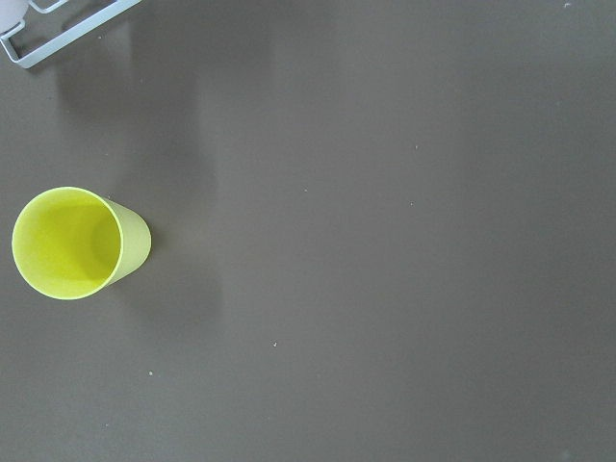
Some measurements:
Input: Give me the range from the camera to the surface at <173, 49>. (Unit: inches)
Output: 15.1 inches
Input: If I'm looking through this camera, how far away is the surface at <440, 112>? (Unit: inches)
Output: 15.0 inches
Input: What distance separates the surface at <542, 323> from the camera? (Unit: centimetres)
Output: 37.9 centimetres
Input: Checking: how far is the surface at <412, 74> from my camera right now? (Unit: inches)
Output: 15.0 inches
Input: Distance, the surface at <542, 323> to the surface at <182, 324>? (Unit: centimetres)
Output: 30.6 centimetres
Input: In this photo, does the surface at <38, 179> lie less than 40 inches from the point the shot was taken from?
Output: yes
